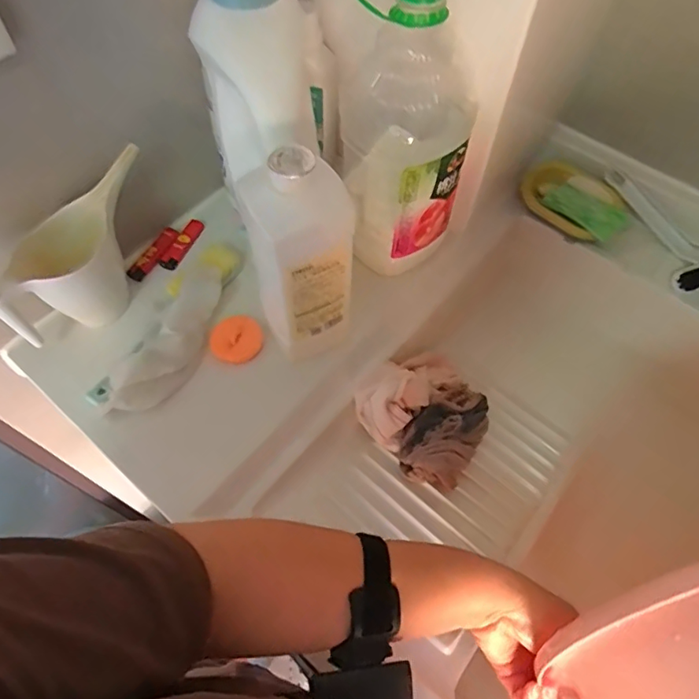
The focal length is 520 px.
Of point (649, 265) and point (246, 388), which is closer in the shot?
point (246, 388)

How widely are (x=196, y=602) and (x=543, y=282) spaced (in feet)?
1.825

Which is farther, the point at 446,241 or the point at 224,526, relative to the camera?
the point at 446,241

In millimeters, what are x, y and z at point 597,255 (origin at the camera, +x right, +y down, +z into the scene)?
(318, -121, 668)

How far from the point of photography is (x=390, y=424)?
531 mm

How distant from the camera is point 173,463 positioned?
50.3 cm

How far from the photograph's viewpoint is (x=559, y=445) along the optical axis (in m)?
0.631

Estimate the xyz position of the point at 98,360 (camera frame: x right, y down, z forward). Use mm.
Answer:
(-263, 12, 544)

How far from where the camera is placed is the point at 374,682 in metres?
0.357

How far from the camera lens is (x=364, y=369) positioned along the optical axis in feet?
1.889

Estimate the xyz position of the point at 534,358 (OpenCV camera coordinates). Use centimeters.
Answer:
(23.7, 1.2, 66.5)

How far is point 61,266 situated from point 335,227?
0.882ft

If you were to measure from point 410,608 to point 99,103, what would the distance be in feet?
1.715

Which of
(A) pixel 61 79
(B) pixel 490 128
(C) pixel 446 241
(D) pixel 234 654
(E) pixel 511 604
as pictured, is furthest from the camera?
(C) pixel 446 241

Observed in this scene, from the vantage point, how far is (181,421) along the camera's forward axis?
523 millimetres

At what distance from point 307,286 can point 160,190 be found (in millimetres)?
227

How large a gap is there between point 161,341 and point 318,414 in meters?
0.178

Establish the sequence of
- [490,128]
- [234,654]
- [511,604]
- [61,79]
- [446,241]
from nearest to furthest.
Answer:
1. [234,654]
2. [511,604]
3. [61,79]
4. [490,128]
5. [446,241]

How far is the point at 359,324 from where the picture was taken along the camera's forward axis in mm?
583

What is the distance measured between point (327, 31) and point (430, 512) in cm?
54.0

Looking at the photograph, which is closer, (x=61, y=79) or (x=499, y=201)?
(x=61, y=79)

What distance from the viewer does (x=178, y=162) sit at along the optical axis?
1.817 feet

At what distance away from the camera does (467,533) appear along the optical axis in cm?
53.9
